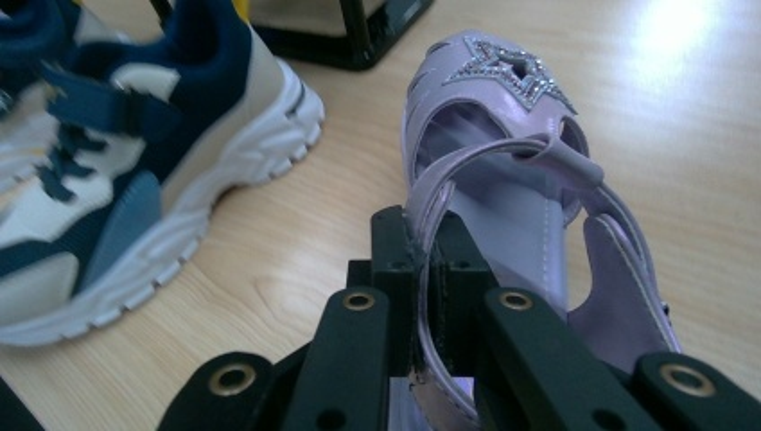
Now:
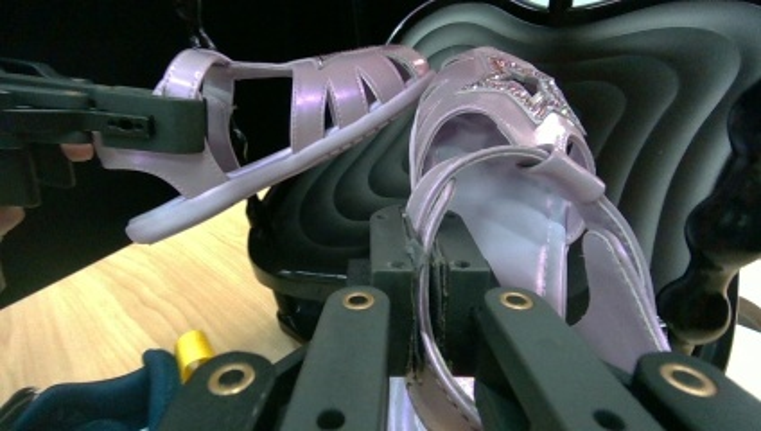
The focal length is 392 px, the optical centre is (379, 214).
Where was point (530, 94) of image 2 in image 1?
moved
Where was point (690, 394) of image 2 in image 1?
on the gripper
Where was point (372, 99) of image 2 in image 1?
out of view
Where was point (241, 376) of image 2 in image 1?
on the gripper
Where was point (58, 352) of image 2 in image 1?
out of view
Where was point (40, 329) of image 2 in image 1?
out of view
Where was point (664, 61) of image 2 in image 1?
out of view
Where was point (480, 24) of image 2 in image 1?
out of view
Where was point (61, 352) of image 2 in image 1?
out of view
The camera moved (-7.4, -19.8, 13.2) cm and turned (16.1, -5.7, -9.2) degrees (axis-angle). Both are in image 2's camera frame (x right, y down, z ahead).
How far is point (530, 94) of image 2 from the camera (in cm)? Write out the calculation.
Same point in image 1: it moved, so can't triangulate
Depth: about 12.2 cm
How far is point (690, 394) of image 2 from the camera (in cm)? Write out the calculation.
Same point in image 1: it moves with the camera, so can't triangulate
Depth: about 5.3 cm
